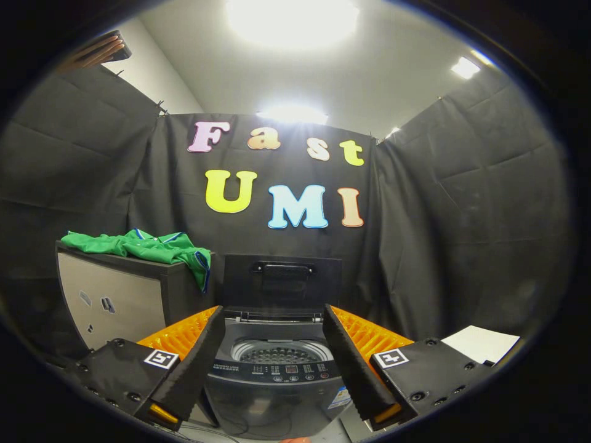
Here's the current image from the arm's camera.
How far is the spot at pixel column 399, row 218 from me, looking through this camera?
114.1 cm
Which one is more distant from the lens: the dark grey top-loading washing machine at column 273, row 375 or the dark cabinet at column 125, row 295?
the dark grey top-loading washing machine
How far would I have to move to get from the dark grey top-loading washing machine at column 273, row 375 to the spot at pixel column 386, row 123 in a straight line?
366.6 cm
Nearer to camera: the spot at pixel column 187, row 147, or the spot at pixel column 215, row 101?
the spot at pixel column 187, row 147
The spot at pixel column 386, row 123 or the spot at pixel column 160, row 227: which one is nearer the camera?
the spot at pixel column 160, row 227
